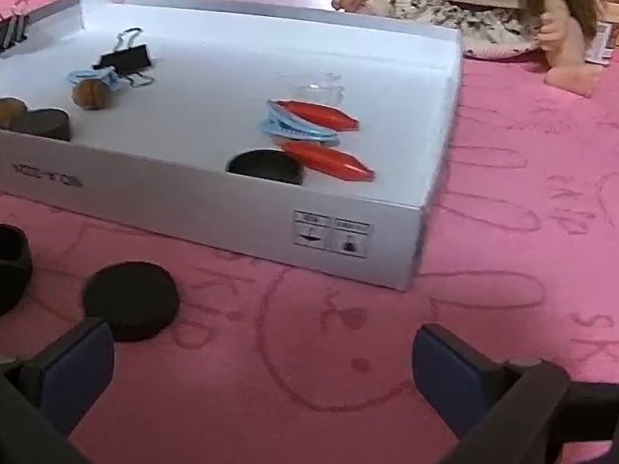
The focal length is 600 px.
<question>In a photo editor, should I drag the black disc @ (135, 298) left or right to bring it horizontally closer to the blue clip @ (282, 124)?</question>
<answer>Right.</answer>
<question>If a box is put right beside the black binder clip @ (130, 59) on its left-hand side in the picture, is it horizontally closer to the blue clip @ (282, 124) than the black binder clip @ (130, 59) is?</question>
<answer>No.</answer>
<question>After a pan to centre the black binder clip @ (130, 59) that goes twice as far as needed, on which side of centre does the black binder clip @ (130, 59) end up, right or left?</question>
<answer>Right.</answer>
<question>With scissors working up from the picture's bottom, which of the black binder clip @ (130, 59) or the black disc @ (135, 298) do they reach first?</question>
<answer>The black disc.</answer>
